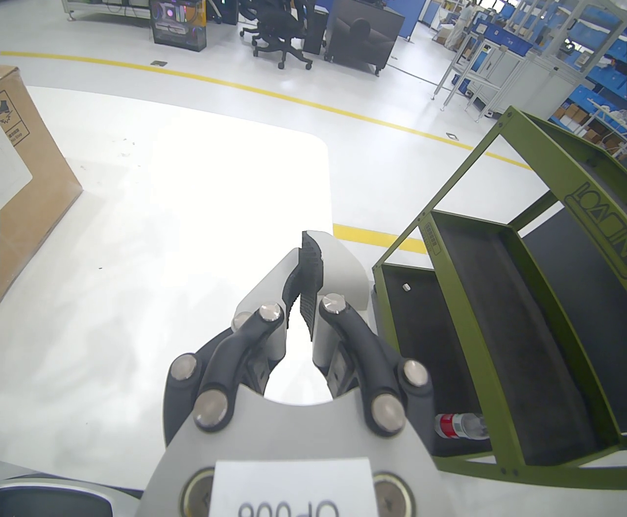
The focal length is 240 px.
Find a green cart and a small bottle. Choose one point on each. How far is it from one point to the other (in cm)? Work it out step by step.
Green cart: pixel (490, 294), depth ≈ 63.0 cm
Small bottle: pixel (460, 425), depth ≈ 62.6 cm
Offset across the image ≈ 38.1 cm
Depth offset = 63.0 − 62.6 = 0.4 cm
Straight-line distance = √(offset across the image² + depth offset²) = √(38.1² + 0.4²) = 38.1 cm
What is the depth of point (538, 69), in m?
2.468
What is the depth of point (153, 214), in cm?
33.8
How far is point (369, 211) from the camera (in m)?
1.393
